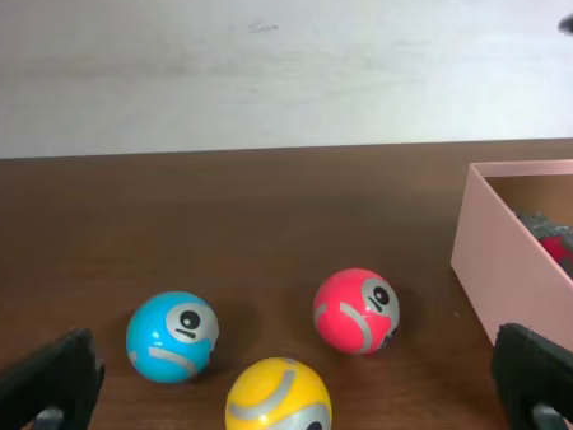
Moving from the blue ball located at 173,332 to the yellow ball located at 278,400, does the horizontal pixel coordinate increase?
yes
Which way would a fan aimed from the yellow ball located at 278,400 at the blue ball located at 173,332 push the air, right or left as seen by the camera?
left
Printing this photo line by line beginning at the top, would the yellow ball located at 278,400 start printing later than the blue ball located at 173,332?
yes
